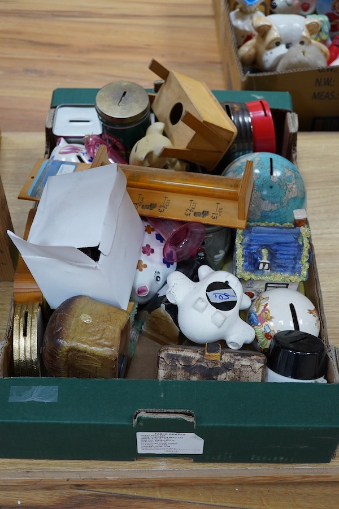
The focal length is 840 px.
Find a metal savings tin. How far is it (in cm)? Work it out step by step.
Position in the image: (123, 114)
Opposite edges: (120, 81), (127, 161)
Span in the image = sqrt((127 - 120)^2 + (161 - 81)^2) = 80 px
Actual span: about 11.8 cm
Distance from the camera = focal length * actual span / span in the image = 840 * 11.8 / 80 = 123.9 cm
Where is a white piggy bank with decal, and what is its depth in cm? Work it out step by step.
Position in the image: (210, 307)
Opposite edges: (172, 273), (251, 342)
Span in the image = sqrt((251 - 172)^2 + (342 - 273)^2) = 105 px
Actual span: about 13.6 cm
Distance from the camera = focal length * actual span / span in the image = 840 * 13.6 / 105 = 108.8 cm
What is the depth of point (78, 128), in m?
1.31
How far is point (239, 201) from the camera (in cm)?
112.0
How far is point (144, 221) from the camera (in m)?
1.21
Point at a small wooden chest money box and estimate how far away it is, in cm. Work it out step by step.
Position in the image: (209, 363)
Opposite edges: (159, 361), (265, 366)
Span in the image = sqrt((265 - 159)^2 + (366 - 361)^2) = 106 px
Actual span: about 13.2 cm
Distance from the camera = focal length * actual span / span in the image = 840 * 13.2 / 106 = 104.6 cm
